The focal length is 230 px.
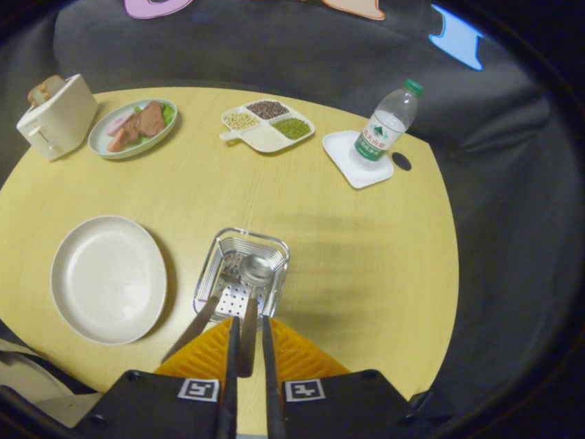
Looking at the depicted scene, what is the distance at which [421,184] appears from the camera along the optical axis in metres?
0.445

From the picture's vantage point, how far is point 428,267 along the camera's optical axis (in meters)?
0.364

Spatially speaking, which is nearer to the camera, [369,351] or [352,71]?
[369,351]

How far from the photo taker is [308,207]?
36.5cm

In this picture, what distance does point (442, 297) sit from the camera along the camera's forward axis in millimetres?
345

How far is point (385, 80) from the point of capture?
466mm

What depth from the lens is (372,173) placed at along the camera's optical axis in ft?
1.364

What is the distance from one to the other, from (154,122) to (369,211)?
46.5 centimetres

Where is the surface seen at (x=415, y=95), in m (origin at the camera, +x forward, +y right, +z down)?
(0.252, 0.194, -0.212)

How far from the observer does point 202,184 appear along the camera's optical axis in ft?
1.145

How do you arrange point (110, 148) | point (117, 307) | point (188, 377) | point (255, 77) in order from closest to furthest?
point (188, 377) < point (117, 307) < point (110, 148) < point (255, 77)

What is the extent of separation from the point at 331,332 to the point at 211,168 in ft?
1.169

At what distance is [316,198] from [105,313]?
1.302ft

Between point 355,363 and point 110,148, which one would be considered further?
point 110,148

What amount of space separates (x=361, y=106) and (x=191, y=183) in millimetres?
546

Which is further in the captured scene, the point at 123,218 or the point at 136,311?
the point at 123,218

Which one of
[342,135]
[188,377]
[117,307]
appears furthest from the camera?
[342,135]

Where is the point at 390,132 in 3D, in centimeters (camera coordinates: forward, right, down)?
(31.3, 16.1, -15.8)

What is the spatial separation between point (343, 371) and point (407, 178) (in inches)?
18.37

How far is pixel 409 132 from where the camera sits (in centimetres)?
58.5

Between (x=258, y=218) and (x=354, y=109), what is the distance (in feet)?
1.704

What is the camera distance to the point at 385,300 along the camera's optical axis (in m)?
0.320

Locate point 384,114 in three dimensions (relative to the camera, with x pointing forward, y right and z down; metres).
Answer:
(0.299, 0.150, -0.186)
